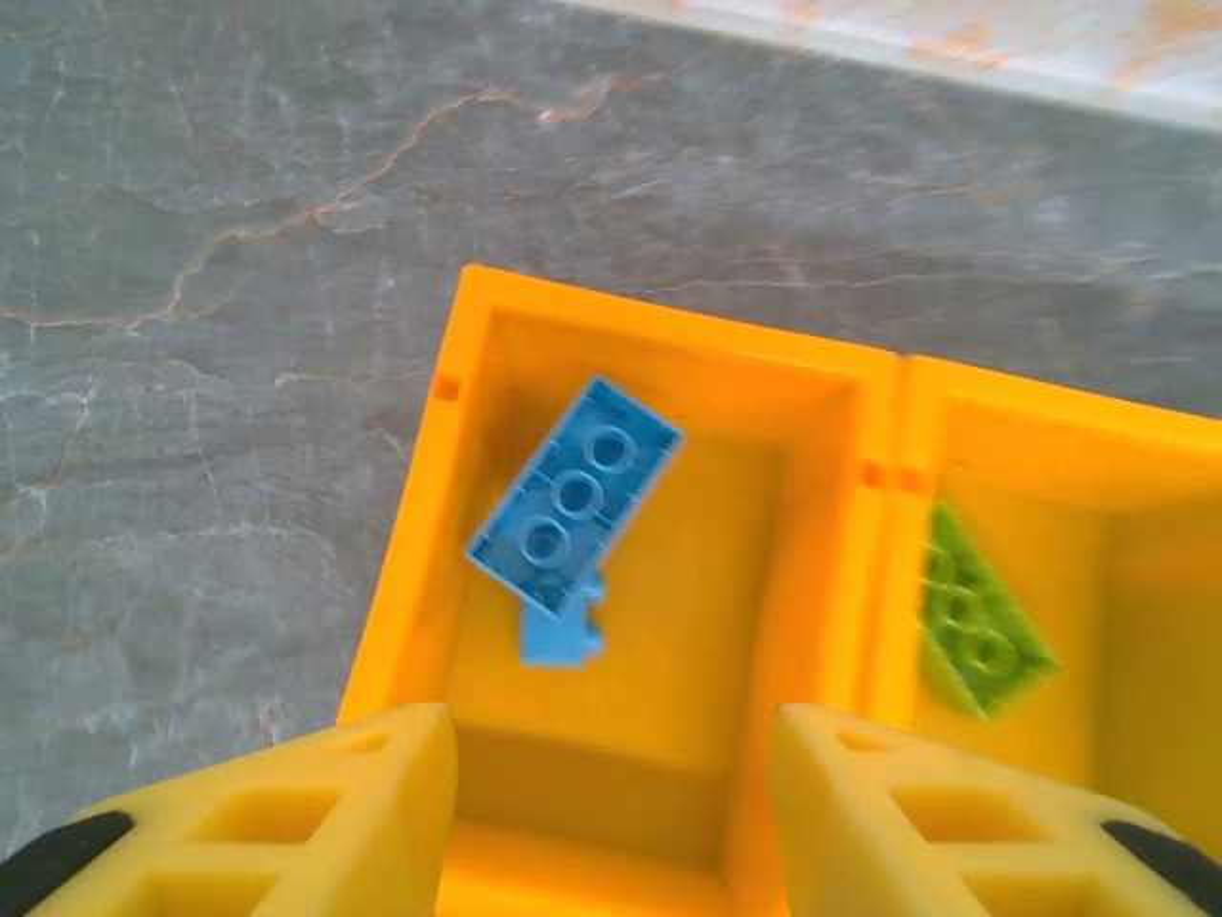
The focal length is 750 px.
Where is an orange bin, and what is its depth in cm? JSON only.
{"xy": [613, 778], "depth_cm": 24.5}
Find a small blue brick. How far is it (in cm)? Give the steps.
Position in the image: (545, 543)
Edges: (513, 591), (645, 409)
Apparent size = √((645 − 513)² + (591 − 409)²) = 225 px
True size ≈ 6.3 cm
Depth = focal length × true size ÷ apparent size = 750 × 6.3 ÷ 225 = 21.0 cm
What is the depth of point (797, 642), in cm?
20.7
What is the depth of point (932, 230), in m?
0.295
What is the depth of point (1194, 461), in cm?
20.5
